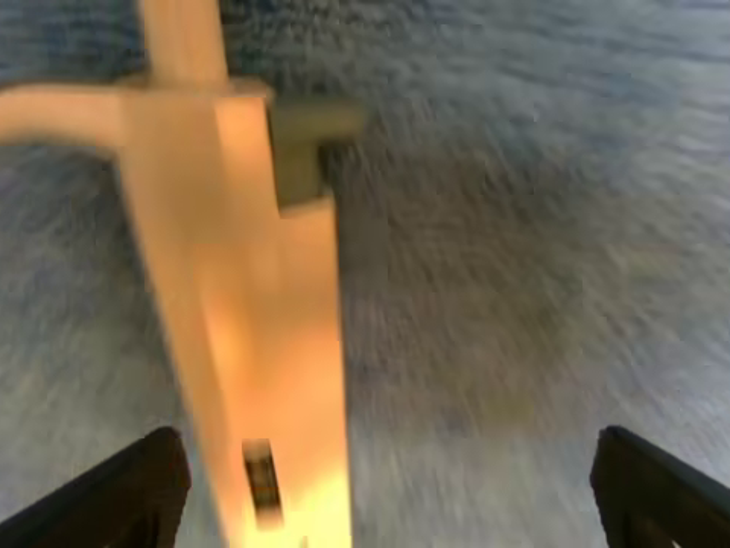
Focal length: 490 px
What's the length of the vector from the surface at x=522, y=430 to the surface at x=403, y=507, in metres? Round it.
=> 0.04 metres
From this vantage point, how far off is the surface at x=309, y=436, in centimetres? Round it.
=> 9 centimetres
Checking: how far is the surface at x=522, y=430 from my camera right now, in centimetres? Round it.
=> 11 centimetres
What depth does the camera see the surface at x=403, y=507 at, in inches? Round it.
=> 5 inches
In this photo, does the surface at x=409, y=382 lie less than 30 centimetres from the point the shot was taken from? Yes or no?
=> yes
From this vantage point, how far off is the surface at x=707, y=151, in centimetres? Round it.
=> 8 centimetres
